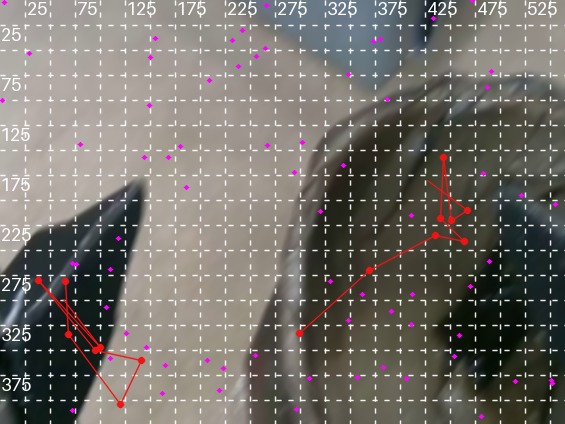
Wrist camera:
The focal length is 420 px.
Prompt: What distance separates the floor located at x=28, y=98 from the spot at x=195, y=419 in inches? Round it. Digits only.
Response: 17

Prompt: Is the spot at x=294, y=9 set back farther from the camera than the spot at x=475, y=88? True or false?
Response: true

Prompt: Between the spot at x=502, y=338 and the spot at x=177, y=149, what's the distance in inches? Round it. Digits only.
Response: 16

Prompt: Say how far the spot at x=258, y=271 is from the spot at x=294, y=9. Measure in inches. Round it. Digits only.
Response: 13

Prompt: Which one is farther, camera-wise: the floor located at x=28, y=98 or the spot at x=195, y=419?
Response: floor located at x=28, y=98

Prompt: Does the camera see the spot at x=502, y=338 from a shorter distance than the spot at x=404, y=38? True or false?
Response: true

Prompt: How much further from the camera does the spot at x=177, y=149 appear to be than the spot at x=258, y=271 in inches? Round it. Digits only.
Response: 3

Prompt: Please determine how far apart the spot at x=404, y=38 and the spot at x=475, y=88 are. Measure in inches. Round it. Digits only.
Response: 13

